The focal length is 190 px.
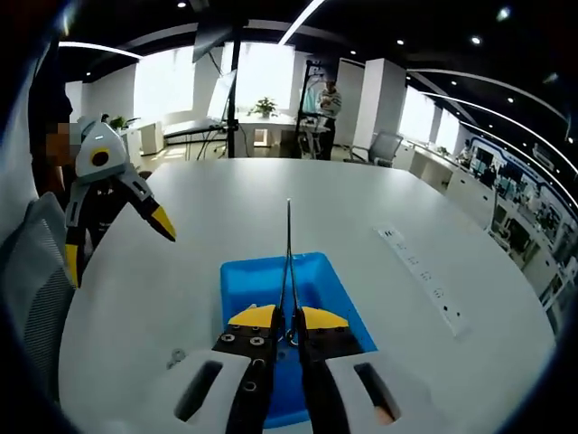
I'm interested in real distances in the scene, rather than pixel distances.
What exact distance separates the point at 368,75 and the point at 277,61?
2000mm

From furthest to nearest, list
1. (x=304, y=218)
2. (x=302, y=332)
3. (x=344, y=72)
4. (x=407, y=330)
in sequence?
(x=344, y=72)
(x=304, y=218)
(x=407, y=330)
(x=302, y=332)

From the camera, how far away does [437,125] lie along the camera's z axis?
3798 mm

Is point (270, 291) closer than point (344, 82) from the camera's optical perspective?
Yes

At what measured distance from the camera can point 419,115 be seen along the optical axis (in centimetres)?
362.7

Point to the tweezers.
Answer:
(289,262)

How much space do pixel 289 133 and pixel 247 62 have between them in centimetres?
220.9

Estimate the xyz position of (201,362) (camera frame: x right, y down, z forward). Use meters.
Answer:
(-0.031, 0.050, 0.049)

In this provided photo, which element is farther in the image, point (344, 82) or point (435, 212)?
point (344, 82)

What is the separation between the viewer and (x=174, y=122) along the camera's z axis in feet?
10.78

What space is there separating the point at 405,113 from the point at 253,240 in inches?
203.58

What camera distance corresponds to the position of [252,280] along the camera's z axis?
0.21 m

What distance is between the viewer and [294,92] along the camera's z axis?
347.6 centimetres

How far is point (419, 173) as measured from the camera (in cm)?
243.9

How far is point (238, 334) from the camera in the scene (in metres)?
0.07

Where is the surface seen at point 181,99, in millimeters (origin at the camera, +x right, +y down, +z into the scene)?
(-2351, -2641, 3039)

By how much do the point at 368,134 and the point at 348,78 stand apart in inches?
58.28

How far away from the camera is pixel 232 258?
27.0cm

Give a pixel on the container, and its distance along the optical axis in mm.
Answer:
(244, 279), 207 mm
